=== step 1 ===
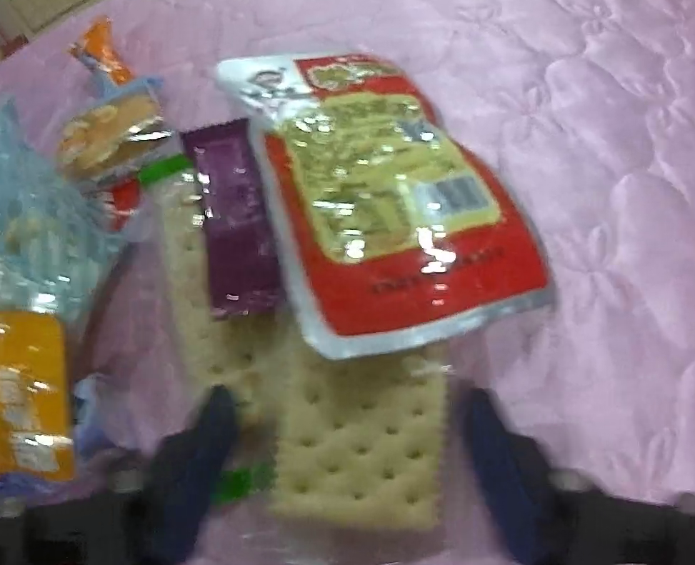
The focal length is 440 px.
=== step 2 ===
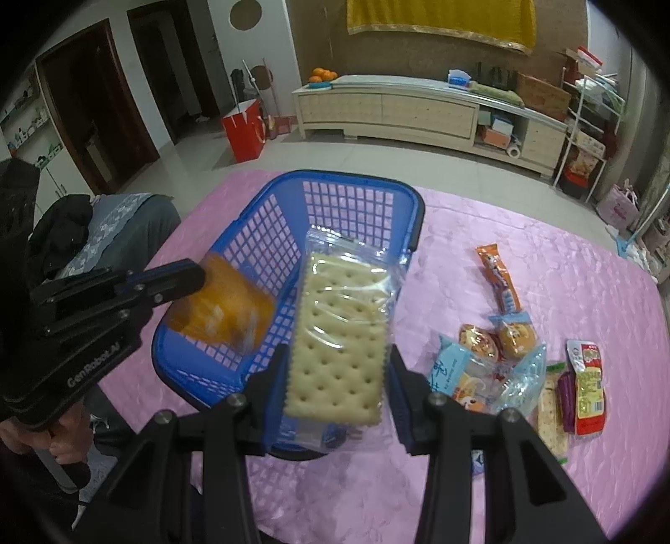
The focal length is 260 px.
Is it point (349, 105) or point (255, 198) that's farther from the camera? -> Point (349, 105).
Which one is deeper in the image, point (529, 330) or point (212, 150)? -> Point (212, 150).
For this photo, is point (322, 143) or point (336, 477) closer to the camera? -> Point (336, 477).
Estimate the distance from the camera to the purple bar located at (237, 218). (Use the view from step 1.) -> 132 mm.
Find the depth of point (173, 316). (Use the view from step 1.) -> 151 mm.
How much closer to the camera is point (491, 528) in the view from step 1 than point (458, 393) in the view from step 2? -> 106 mm.
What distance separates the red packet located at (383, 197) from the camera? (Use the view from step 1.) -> 125 mm.
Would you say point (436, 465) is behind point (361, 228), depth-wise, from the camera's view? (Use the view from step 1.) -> No.
